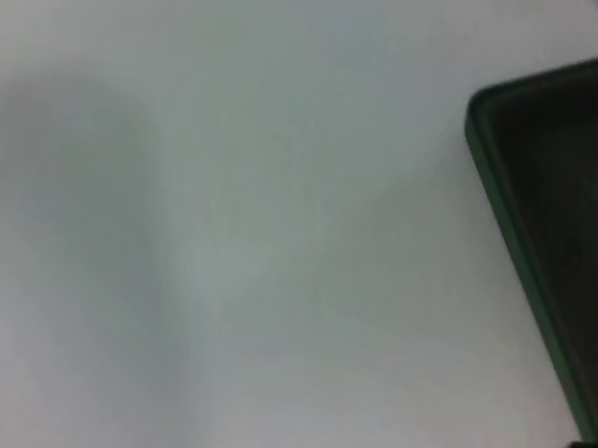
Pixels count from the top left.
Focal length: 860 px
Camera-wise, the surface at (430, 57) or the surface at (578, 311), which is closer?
The surface at (578, 311) is in front.

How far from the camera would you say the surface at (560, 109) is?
That's 27.0 centimetres.

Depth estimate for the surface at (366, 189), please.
The surface at (366, 189) sits about 27.1 centimetres away.

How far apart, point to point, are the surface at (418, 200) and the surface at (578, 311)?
I get 5.6 centimetres.

